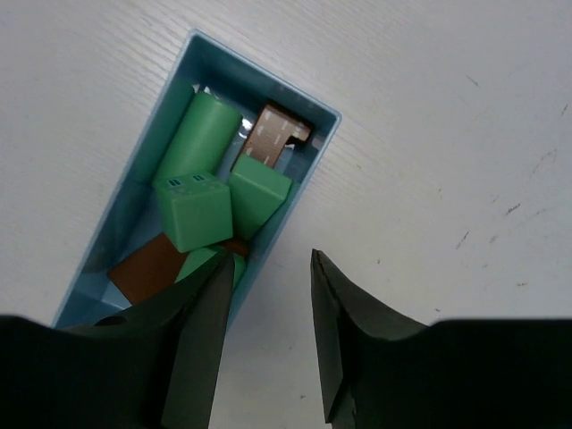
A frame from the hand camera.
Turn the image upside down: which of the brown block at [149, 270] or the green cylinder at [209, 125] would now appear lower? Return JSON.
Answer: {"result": "the green cylinder"}
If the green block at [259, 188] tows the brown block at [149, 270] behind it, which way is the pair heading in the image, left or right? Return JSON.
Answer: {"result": "right"}
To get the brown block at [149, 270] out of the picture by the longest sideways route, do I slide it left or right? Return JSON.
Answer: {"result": "right"}
